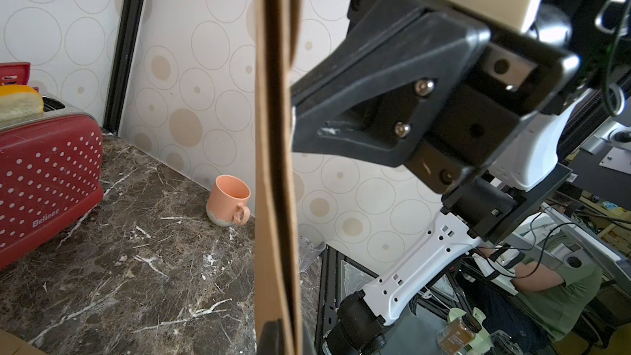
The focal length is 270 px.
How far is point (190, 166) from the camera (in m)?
0.81
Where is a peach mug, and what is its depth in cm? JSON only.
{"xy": [228, 200], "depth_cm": 61.0}
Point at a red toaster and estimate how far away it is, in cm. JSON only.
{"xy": [1, 200], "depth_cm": 32.9}
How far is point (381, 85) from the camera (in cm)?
10.4
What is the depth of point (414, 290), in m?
0.44
